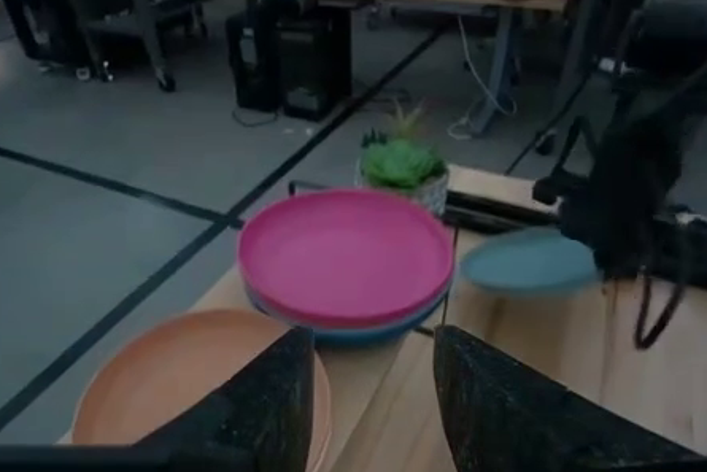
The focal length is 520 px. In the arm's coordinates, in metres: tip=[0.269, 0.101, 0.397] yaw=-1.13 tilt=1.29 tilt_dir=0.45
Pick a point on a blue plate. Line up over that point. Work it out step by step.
Blue plate: at (356, 336)
Going straight down, the gripper lands: below the picture
Offset right in the picture ≈ -0.001 m
Offset up in the picture ≈ 0.221 m
Picture right, in the arm's axes = (cos(yaw), sin(yaw)) = (cos(-1.13), sin(-1.13)) = (0.427, -0.904)
Picture up, in the arm's axes = (-sin(yaw), cos(yaw)) = (0.904, 0.427)
Move = offset right * picture right + offset up * picture up = -0.001 * (0.427, -0.904) + 0.221 * (0.904, 0.427) = (0.199, 0.095) m
Goal = tip + move = (0.269, 0.101) + (0.199, 0.095) = (0.468, 0.196) m
Distance to move = sqrt(0.199^2 + 0.095^2) = 0.221 m
Already lined up (within 0.02 m)? 0.221 >= 0.02, so no
